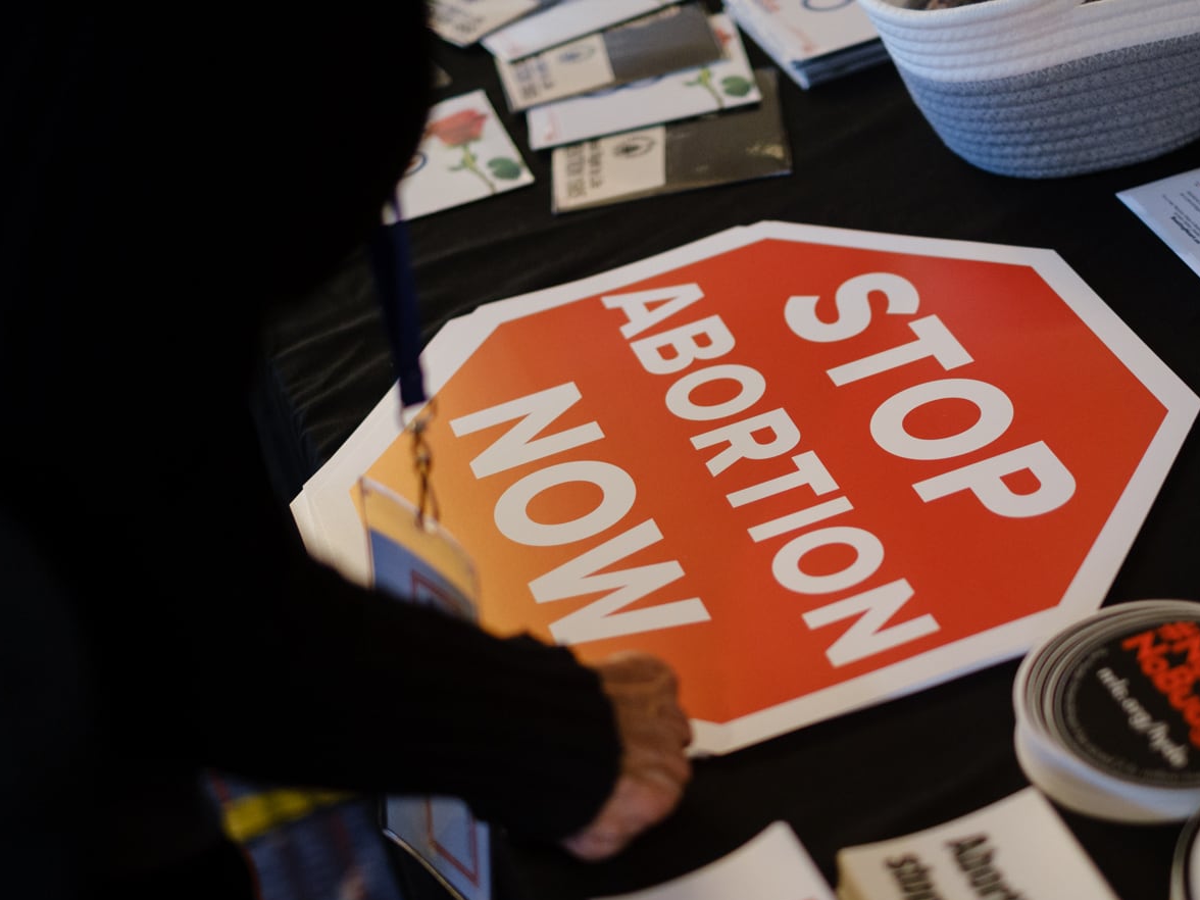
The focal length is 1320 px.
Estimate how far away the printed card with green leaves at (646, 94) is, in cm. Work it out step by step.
Endpoints: (526, 114), (748, 58)
Physical span ≈ 21.6 cm
Apparent span = sqrt((748 - 526)^2 + (114 - 58)^2) = 229 px
Distance from the camera = focal length * physical span / apparent span = 1320 * 21.6 / 229 = 124.5 cm
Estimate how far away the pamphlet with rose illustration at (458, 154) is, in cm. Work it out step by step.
Endpoints: (402, 215), (533, 174)
Physical span ≈ 12.6 cm
Apparent span = sqrt((533 - 402)^2 + (215 - 174)^2) = 137 px
Distance from the camera = focal length * physical span / apparent span = 1320 * 12.6 / 137 = 121.4 cm
